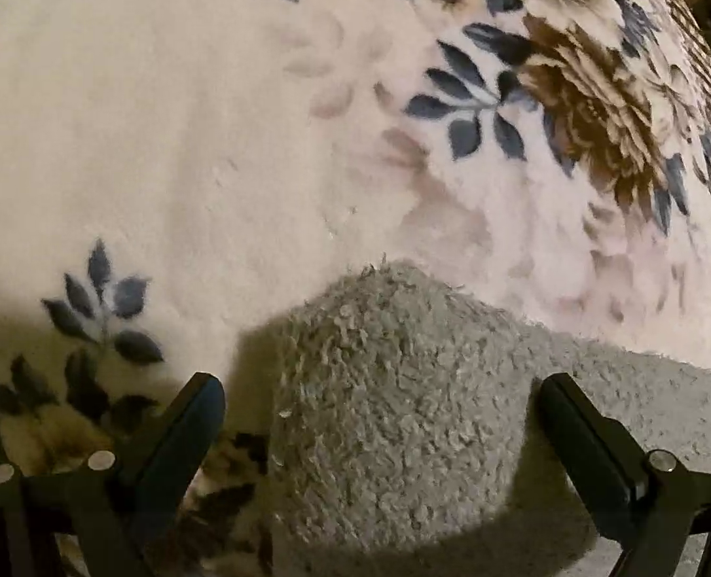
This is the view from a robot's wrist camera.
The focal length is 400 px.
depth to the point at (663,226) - 22.5 cm
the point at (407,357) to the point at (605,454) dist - 5.8 cm
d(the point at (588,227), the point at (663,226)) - 9.5 cm
